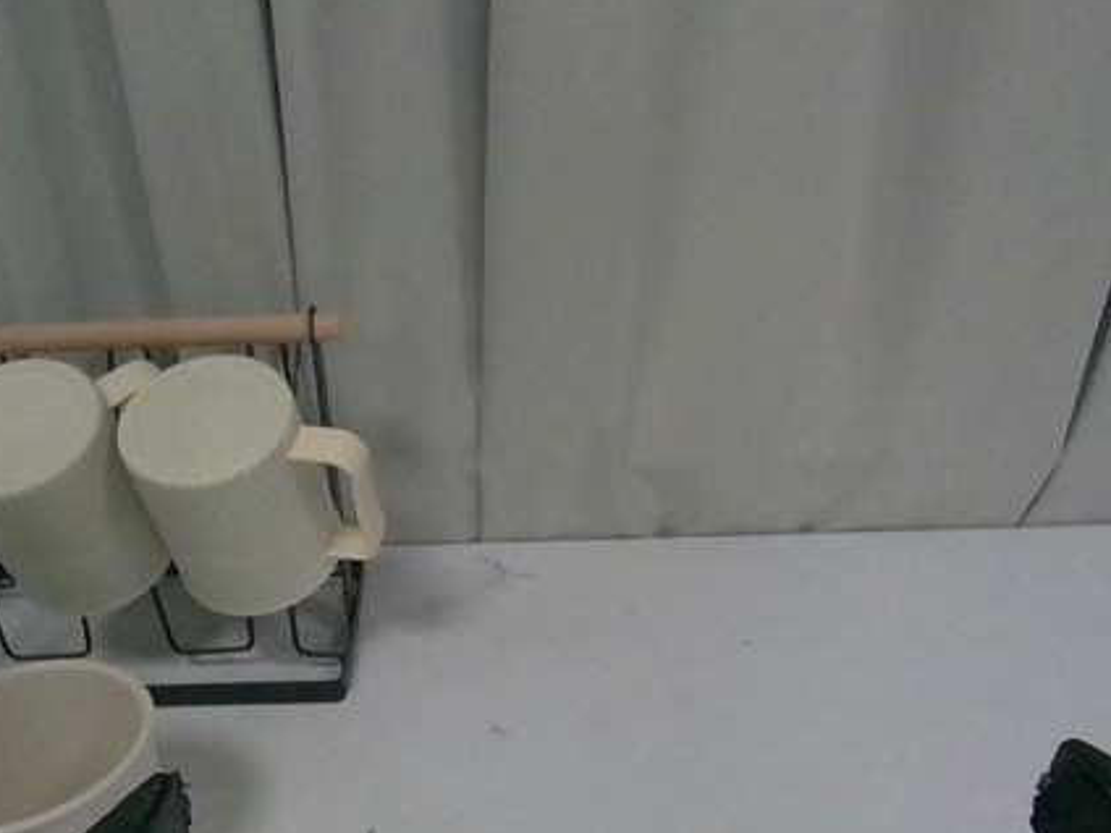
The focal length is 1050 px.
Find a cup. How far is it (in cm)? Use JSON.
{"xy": [218, 454], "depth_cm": 41.9}
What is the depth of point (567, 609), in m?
0.58
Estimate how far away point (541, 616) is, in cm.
58.0
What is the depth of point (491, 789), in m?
0.46
